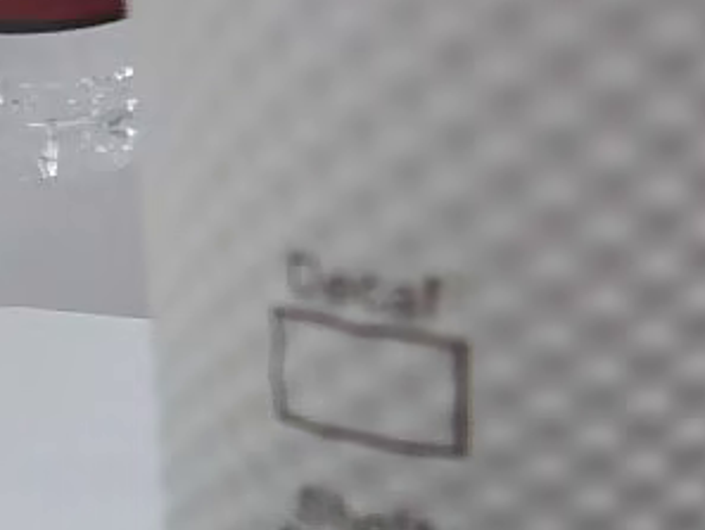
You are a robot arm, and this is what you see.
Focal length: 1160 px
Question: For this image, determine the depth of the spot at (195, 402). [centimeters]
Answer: 7.8 cm

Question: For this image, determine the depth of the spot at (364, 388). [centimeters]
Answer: 6.9 cm

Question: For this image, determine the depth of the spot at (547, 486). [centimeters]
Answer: 6.7 cm

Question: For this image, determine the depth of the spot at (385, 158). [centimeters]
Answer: 6.6 cm

